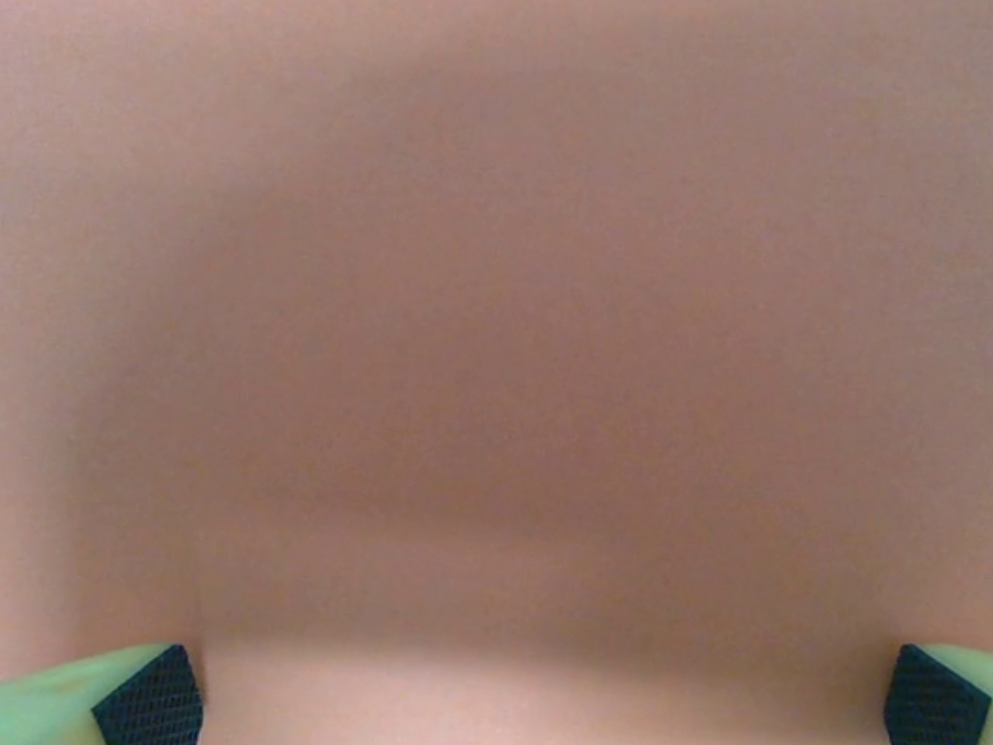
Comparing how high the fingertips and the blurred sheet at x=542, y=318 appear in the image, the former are lower.
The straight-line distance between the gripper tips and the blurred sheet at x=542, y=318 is 4.5 centimeters.
